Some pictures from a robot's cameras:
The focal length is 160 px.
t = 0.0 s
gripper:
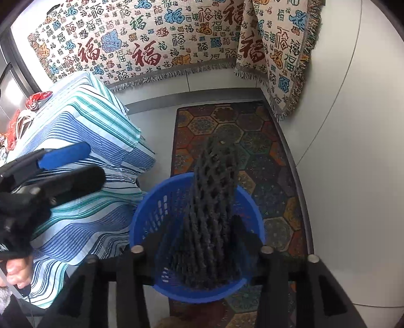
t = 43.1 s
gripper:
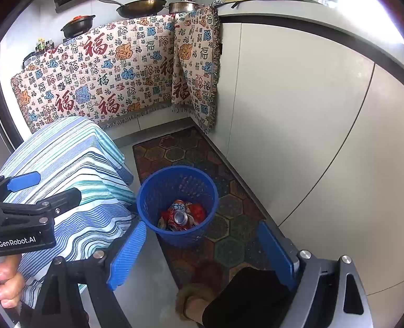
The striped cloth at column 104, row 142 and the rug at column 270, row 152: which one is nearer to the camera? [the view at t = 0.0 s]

the striped cloth

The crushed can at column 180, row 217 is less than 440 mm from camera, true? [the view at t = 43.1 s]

no

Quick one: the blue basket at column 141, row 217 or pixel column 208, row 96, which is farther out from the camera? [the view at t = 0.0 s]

pixel column 208, row 96

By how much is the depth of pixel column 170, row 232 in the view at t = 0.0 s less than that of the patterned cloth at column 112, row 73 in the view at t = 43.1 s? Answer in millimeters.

548 mm

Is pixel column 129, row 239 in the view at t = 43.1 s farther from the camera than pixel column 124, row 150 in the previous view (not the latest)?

no

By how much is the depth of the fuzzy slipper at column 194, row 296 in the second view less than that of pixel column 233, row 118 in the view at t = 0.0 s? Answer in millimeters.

369 mm

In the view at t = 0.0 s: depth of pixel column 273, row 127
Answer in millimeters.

705 mm

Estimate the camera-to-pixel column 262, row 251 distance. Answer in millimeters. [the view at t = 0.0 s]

71 mm

